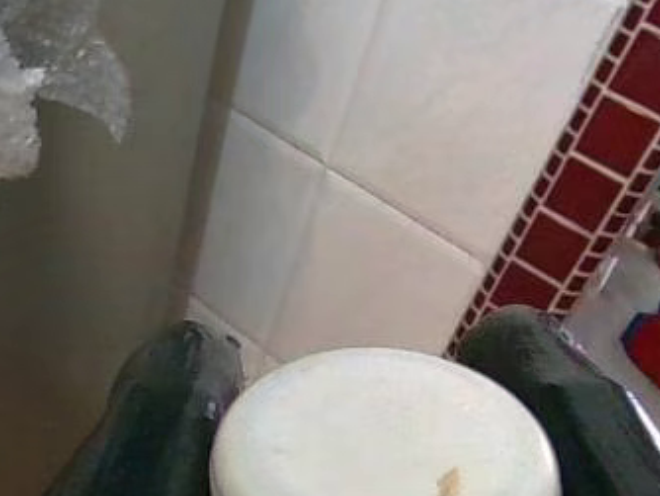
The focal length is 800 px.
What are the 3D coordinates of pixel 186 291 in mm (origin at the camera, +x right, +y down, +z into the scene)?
(-156, 48, 872)

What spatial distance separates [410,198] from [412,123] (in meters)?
0.063

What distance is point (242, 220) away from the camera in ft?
2.599

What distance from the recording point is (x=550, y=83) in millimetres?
572

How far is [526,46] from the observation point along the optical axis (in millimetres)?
573

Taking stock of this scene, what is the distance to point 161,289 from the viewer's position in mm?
751

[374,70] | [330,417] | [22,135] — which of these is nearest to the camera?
[330,417]

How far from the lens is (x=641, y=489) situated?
0.063m

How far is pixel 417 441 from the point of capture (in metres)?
0.064

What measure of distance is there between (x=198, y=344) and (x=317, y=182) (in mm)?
645

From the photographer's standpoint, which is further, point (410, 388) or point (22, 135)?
point (22, 135)

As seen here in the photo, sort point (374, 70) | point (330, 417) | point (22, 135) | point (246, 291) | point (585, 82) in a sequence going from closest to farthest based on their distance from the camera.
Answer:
point (330, 417)
point (22, 135)
point (585, 82)
point (374, 70)
point (246, 291)

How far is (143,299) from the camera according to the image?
728mm

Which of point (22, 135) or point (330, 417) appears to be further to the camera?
point (22, 135)

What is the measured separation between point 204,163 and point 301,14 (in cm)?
19.1

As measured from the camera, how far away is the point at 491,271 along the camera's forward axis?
0.646 meters

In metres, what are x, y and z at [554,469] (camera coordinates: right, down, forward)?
(0.018, 0.018, 0.064)

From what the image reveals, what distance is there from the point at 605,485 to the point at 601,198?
535mm

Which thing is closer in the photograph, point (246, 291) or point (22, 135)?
point (22, 135)

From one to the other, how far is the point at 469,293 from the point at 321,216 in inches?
6.05

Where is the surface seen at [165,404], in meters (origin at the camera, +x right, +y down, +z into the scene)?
(-0.015, 0.014, 0.070)

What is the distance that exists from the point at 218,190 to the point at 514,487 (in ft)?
2.458

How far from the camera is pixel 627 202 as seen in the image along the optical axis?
56.4cm
